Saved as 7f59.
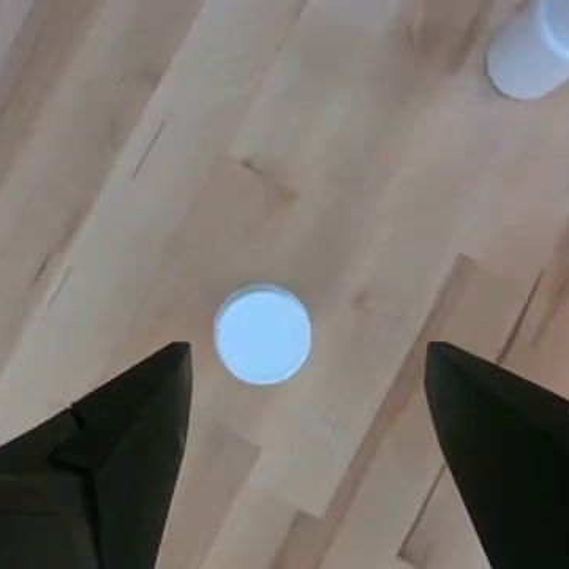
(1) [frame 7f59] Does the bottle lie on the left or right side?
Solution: Right.
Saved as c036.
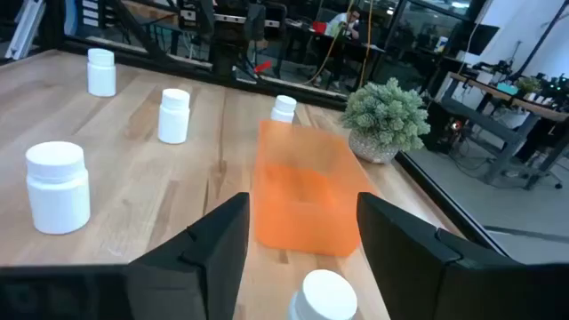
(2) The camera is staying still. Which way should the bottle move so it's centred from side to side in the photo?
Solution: Right.
